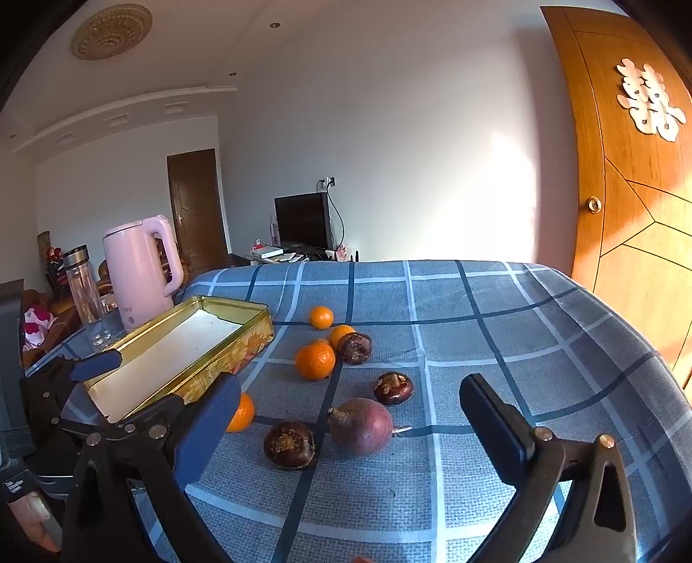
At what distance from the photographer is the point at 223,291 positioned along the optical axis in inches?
20.74

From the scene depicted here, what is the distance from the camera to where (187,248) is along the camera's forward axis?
12.368 ft

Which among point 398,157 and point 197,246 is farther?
point 197,246

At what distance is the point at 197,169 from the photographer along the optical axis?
351.3 cm

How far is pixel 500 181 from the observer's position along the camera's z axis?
1.022 m

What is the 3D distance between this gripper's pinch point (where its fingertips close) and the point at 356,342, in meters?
0.184

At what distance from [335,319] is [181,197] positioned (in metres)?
4.405

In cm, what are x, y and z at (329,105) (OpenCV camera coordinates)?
(-14.9, -145.9, 163.7)

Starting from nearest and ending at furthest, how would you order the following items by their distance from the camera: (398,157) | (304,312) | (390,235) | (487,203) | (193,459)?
(193,459), (304,312), (487,203), (398,157), (390,235)

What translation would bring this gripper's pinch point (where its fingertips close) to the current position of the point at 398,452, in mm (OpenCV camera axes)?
(41, 96, 68)

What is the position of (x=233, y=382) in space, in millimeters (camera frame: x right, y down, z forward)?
(-47, 35, 97)

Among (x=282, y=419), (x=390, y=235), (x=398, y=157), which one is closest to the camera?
(x=282, y=419)

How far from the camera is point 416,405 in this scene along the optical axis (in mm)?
246

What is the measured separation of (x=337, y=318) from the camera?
0.435 m

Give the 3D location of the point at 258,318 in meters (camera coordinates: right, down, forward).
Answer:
(-0.125, 0.029, 0.354)

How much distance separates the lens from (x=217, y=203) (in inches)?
154.74

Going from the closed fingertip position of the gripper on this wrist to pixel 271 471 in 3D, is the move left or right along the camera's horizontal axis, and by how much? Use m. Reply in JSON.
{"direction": "left", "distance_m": 0.067}

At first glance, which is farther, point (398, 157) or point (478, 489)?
point (398, 157)

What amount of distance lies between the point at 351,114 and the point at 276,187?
1.291m

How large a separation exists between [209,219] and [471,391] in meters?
4.721

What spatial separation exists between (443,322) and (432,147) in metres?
1.228

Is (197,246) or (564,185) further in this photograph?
(197,246)

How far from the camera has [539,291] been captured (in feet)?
1.238

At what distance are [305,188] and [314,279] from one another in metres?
1.937

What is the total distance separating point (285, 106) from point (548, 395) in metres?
2.779

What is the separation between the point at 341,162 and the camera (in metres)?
1.763

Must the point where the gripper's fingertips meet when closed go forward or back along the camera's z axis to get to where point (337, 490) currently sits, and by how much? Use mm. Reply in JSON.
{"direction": "forward", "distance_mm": 38}
